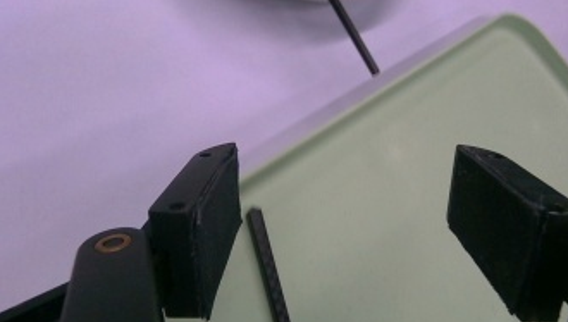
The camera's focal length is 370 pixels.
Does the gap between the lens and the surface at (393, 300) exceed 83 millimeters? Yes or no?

Yes.

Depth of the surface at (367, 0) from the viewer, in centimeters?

24.6 centimeters.

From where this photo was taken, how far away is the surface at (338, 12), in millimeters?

189 millimeters.

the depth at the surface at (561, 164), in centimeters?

24.7 centimeters.

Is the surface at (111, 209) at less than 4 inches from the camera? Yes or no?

No.

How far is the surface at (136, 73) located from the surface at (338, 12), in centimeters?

10.2 centimeters.

